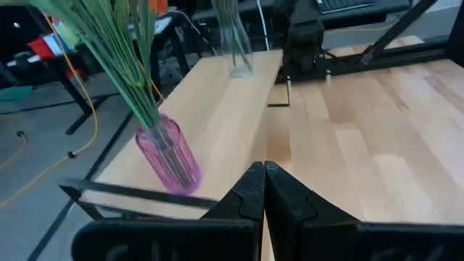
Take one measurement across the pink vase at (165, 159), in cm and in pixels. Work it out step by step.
Physical size ≈ 4.3 cm
Edges: (152, 167), (188, 147)
Size in the image = √((188 − 152)² + (167 − 147)²) = 41 px
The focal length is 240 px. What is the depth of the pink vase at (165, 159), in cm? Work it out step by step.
Distance from the camera = focal length × physical size / size in the image = 240 × 4.3 / 41 = 25.2 cm
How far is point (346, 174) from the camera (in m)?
0.41
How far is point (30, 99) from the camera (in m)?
3.55
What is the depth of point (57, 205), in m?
1.71
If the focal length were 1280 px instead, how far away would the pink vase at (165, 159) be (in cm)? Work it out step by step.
Distance from the camera = focal length × physical size / size in the image = 1280 × 4.3 / 41 = 134.2 cm
